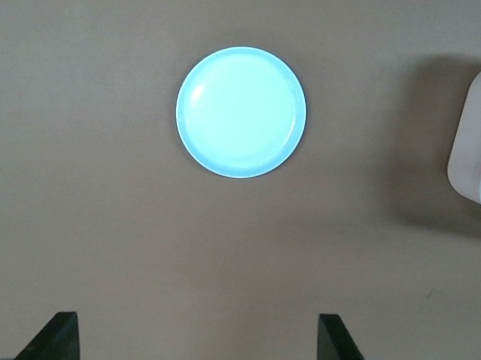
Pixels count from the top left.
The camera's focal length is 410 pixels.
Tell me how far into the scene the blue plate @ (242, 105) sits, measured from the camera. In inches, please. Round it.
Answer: About 23 in.
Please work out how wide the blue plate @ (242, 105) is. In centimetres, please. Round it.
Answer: About 19 cm.
